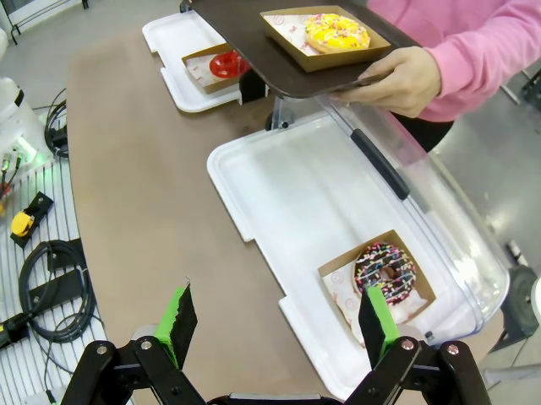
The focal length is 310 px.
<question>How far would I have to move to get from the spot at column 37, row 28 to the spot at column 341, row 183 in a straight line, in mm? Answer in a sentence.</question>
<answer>The actual distance between the spot at column 37, row 28 and the spot at column 341, row 183 is close to 4300 mm.</answer>
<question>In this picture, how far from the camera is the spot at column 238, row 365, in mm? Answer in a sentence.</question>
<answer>The distance from the camera to the spot at column 238, row 365 is 382 mm.</answer>
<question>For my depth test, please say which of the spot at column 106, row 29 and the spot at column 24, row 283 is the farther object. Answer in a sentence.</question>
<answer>Of the spot at column 106, row 29 and the spot at column 24, row 283, the more remote from the camera is the spot at column 106, row 29.</answer>
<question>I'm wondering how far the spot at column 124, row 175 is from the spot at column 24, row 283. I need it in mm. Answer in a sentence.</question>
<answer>The segment joining the spot at column 24, row 283 and the spot at column 124, row 175 has a length of 377 mm.</answer>
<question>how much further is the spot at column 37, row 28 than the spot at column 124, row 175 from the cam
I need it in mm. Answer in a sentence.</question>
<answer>The spot at column 37, row 28 is farther from the camera than the spot at column 124, row 175 by 2016 mm.</answer>
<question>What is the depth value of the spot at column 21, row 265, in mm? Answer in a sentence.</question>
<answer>In camera coordinates, the spot at column 21, row 265 has a depth of 556 mm.</answer>
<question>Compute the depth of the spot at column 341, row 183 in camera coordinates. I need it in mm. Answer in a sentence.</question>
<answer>In this image, the depth of the spot at column 341, row 183 is roughly 518 mm.</answer>
